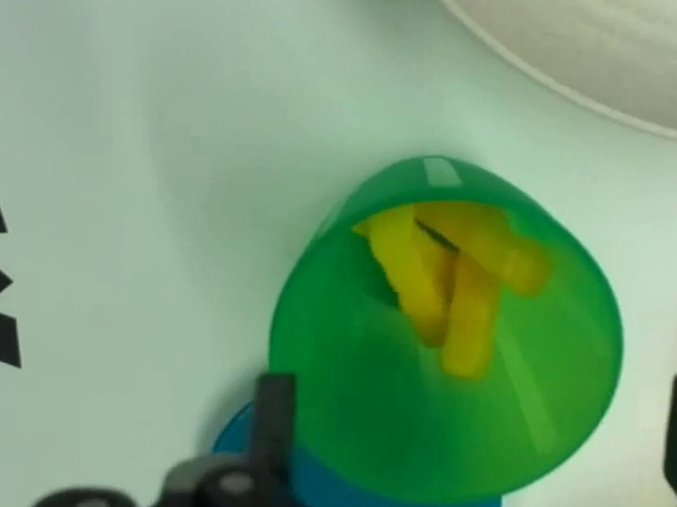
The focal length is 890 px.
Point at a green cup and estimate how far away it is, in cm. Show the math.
Pixel: (429, 437)
Edges: (310, 243), (580, 445)
Apparent size = √((580 − 310)² + (445 − 243)²) = 337 px
Physical size ≈ 8.1 cm
Depth = focal length × physical size ÷ apparent size = 890 × 8.1 ÷ 337 = 21.4 cm
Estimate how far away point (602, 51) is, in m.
0.224
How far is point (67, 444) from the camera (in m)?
0.314
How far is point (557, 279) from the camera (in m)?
0.224
